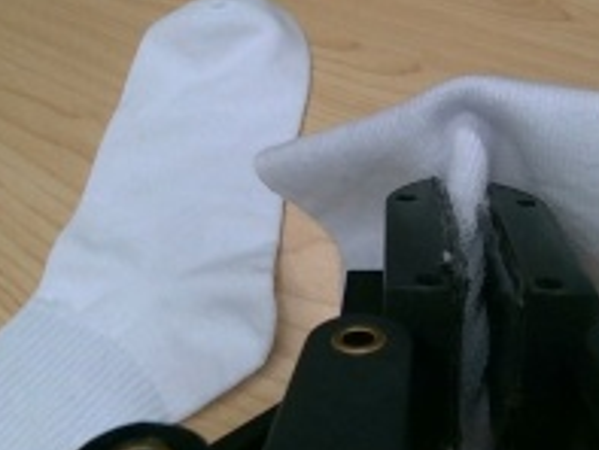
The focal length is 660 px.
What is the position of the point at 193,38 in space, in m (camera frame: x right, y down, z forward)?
(-0.049, -0.088, 0.323)

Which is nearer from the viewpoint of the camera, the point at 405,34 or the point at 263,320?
the point at 263,320

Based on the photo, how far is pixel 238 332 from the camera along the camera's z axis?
228mm

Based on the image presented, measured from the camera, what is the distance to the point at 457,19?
303 millimetres

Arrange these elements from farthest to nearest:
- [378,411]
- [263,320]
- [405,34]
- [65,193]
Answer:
1. [405,34]
2. [65,193]
3. [263,320]
4. [378,411]

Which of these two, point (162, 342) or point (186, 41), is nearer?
point (162, 342)

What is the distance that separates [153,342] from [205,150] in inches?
3.33

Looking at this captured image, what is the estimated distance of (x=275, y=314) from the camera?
9.07 inches

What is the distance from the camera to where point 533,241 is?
0.082 m

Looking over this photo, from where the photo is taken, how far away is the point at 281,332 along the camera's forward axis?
227 mm

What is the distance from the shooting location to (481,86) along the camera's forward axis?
0.106 m

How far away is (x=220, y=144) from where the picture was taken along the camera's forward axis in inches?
11.00

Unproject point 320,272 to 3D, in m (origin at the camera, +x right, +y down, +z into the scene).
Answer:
(0.008, 0.017, 0.237)

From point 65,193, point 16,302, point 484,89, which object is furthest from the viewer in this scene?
point 65,193

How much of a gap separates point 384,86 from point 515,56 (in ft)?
0.198

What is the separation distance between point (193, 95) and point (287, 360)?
136 millimetres

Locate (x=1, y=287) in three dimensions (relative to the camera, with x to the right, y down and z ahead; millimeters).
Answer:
(-106, 23, 260)

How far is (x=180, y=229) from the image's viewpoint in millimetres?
256

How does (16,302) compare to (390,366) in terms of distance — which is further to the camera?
(16,302)

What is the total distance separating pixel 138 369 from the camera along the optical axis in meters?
0.228

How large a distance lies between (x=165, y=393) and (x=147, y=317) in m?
0.029

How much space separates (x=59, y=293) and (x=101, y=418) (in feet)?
0.174

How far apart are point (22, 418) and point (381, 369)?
0.192 m
